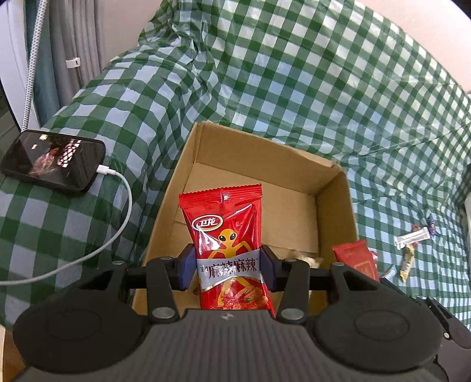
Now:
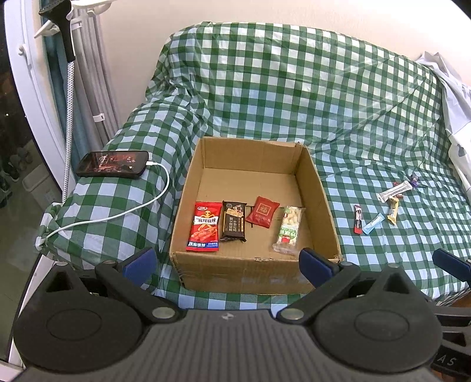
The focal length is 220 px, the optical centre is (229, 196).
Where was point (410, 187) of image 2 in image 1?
[427, 236]
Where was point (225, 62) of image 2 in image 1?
[257, 17]
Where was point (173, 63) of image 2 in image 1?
[182, 4]
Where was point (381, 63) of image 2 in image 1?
[440, 86]
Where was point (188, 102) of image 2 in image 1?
[192, 58]
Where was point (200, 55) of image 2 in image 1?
[224, 0]
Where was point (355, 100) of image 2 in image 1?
[401, 116]
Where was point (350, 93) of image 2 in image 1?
[399, 106]
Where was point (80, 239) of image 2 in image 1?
[1, 305]
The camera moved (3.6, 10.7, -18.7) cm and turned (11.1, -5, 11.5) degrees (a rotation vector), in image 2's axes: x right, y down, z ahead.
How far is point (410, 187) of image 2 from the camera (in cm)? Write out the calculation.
Same point in image 1: (427, 236)
Lens distortion: too large to triangulate
Depth: about 56.8 cm
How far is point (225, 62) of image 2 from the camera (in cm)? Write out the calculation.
Same point in image 1: (257, 17)
Lens distortion: too large to triangulate
Depth: about 64.8 cm
